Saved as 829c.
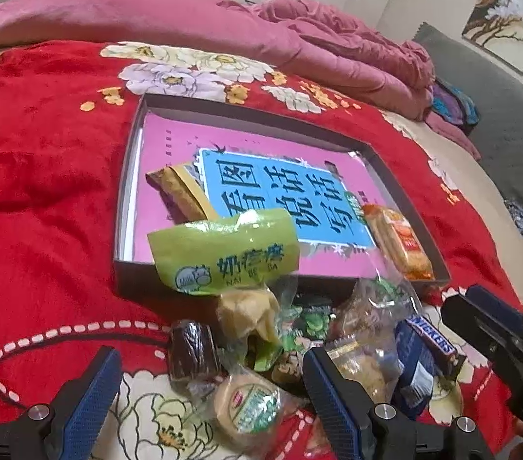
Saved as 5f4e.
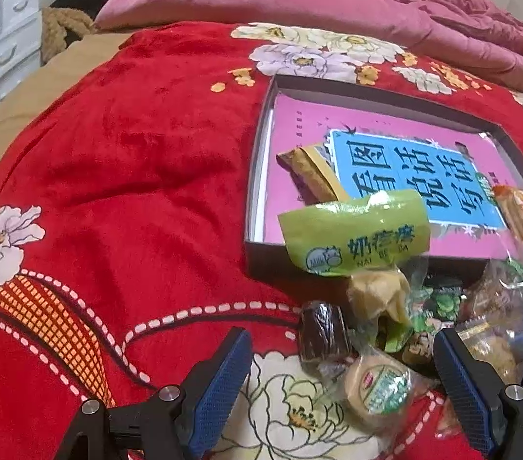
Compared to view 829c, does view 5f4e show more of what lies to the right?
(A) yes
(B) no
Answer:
B
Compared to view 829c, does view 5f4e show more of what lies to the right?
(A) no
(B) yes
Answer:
A
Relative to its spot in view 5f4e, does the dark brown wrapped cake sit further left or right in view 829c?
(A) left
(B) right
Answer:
A
